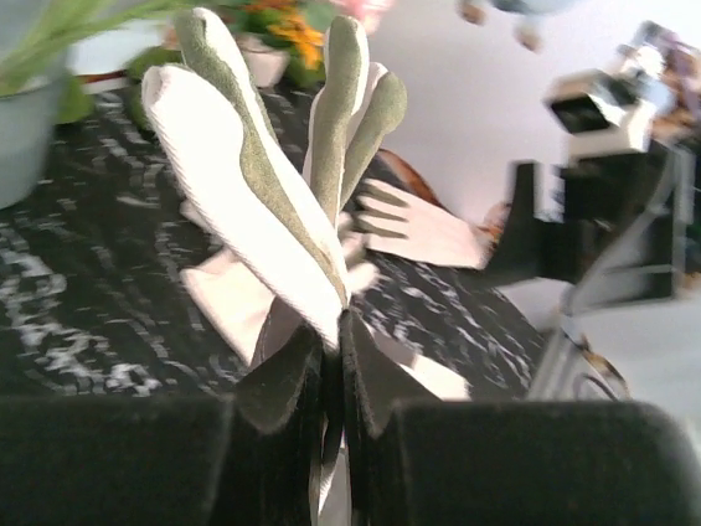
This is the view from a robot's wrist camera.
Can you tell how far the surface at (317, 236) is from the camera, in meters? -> 0.13 meters.
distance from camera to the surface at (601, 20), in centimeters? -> 67 centimeters.
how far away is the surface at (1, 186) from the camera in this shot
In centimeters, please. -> 45 centimeters.
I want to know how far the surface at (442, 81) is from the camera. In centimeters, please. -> 83 centimeters.
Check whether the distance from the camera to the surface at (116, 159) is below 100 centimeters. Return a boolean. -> True
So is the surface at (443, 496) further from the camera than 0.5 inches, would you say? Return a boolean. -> True
